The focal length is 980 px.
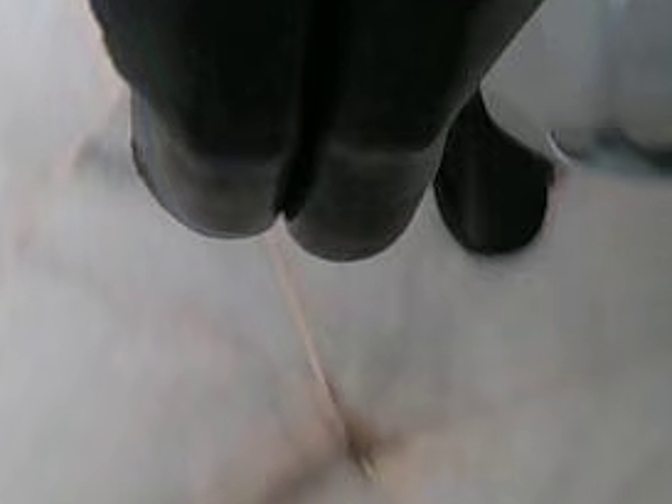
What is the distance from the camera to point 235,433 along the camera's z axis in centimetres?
60.6

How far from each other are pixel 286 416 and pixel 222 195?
0.54 metres

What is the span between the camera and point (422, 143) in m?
0.08

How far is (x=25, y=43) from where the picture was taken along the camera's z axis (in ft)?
2.02

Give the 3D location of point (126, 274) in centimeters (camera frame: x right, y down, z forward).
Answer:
(-13.1, 1.4, 61.0)

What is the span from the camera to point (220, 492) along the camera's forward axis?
60.4cm

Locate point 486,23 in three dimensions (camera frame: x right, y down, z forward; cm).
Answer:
(1.0, -1.6, 7.1)

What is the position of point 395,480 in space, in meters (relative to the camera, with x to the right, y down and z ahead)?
(0.036, 0.141, 0.609)

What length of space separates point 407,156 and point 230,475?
54.8 cm

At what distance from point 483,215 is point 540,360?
3.81 inches

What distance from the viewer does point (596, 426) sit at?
0.61m

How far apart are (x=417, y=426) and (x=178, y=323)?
0.16 meters

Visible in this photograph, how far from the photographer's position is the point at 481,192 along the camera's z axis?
1.966 ft

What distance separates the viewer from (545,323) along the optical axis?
2.026ft

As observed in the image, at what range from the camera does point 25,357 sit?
0.60 m

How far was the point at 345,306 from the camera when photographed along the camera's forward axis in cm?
61.4
